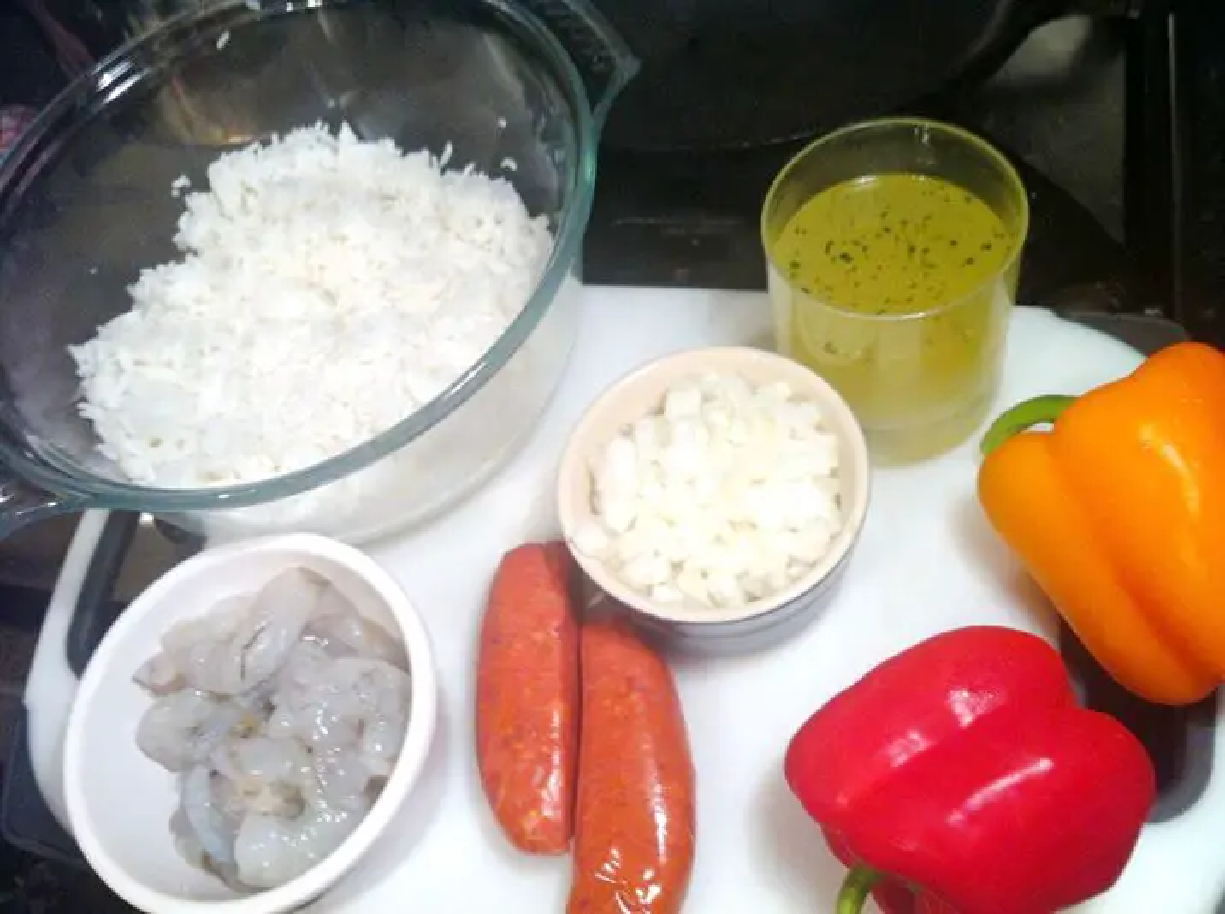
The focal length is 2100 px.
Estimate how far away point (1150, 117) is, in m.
0.727
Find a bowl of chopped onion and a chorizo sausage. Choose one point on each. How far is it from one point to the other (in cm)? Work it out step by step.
Bowl of chopped onion: pixel (716, 495), depth ≈ 62.2 cm
Chorizo sausage: pixel (531, 697), depth ≈ 61.0 cm
Gap across the image ≈ 8.0 cm
Depth gap = 62.2 − 61.0 = 1.2 cm
Distance = √(gap across the image² + depth gap²) = √(8.0² + 1.2²) = 8.1 cm
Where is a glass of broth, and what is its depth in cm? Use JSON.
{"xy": [899, 276], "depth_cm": 63.6}
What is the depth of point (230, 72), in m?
0.732
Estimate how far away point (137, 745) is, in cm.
62.1
